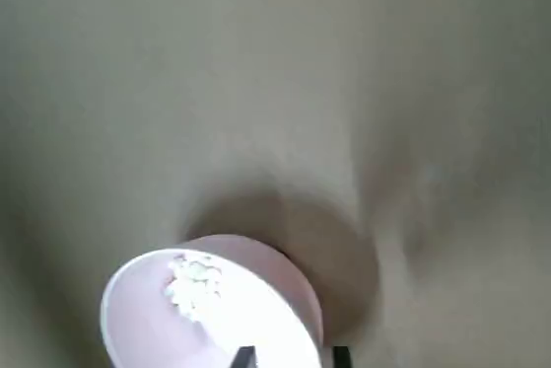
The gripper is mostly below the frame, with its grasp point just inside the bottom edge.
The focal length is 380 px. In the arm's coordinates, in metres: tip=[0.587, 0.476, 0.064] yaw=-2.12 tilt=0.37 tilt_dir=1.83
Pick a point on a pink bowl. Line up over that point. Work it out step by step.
Pink bowl: pixel (212, 336)
Spot straight below the gripper: (308, 335)
Error right in the image ≈ -0.070 m
Error up in the image ≈ -0.036 m
Image right, in the arm's axes = (cos(yaw), sin(yaw)) = (cos(-2.12), sin(-2.12)) = (-0.522, -0.853)
Image up, in the arm's axes = (-sin(yaw), cos(yaw)) = (0.853, -0.522)
Move = error right × image right + error up × image up = -0.070 × (-0.522, -0.853) + (-0.036) × (0.853, -0.522) = (0.006, 0.079) m
New position = tip + move = (0.587, 0.476) + (0.006, 0.079) = (0.593, 0.555) m
Length of the move = √(0.006² + 0.079²) = 0.079 m
Lined up already (within 0.02 m)? 0.079 ≥ 0.02, so no
